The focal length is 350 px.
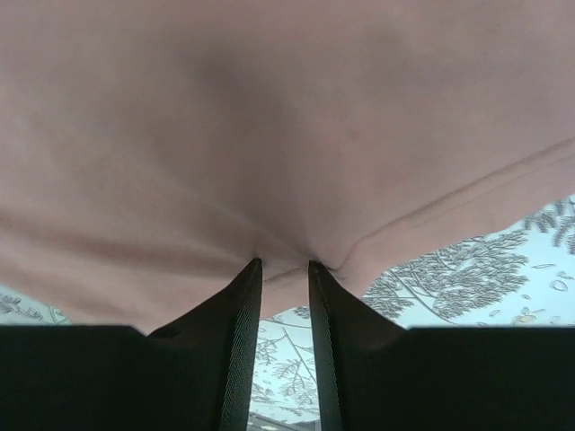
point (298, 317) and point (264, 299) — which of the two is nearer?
point (264, 299)

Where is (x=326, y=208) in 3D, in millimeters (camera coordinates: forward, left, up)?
(123, -13, 4)

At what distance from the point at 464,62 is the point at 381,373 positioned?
0.254 feet

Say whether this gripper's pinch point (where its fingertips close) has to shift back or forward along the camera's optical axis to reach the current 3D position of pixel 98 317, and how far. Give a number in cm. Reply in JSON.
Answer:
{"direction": "forward", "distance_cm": 2.8}

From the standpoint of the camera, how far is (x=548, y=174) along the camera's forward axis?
0.110 metres

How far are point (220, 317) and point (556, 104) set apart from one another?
102 millimetres

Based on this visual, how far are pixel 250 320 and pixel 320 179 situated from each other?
4.9 cm

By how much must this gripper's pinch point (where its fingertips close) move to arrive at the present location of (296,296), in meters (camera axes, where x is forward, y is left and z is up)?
(0.013, -0.006, -0.016)

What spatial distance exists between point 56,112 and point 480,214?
13.8 centimetres

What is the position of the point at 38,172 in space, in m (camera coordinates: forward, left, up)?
(0.115, 0.082, 0.015)

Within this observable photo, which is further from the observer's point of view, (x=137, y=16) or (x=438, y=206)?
(x=438, y=206)

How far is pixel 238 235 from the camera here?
0.442ft

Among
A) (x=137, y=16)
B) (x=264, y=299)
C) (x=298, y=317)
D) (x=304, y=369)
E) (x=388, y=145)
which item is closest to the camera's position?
(x=137, y=16)

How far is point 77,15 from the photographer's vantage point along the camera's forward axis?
0.262ft

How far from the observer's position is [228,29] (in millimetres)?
82

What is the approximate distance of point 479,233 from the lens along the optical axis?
130 millimetres

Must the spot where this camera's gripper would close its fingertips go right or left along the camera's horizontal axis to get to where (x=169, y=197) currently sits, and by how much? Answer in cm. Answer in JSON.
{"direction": "left", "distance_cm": 4.0}

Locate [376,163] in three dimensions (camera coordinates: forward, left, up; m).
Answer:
(0.109, -0.028, 0.017)

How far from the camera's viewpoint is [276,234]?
0.133 metres

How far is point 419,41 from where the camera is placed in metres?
0.082

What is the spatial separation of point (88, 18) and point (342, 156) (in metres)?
0.073

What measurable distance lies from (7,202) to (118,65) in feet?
0.244

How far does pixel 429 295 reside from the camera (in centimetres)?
16.7

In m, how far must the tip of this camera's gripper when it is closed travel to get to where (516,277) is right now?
0.102

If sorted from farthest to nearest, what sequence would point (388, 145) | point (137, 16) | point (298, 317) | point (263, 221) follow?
point (298, 317)
point (263, 221)
point (388, 145)
point (137, 16)

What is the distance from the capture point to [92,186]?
11.9cm

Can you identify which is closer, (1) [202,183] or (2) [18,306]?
(1) [202,183]
